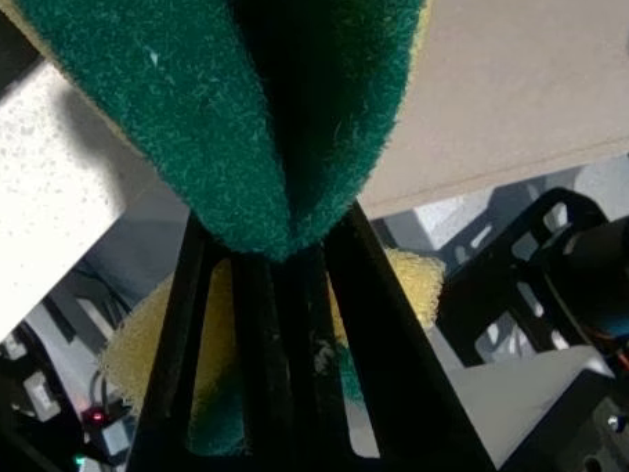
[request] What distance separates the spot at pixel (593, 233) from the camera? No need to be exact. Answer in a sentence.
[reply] I'd estimate 722 mm.
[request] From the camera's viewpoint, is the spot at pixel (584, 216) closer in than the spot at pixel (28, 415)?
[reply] Yes
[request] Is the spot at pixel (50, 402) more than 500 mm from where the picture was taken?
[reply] Yes
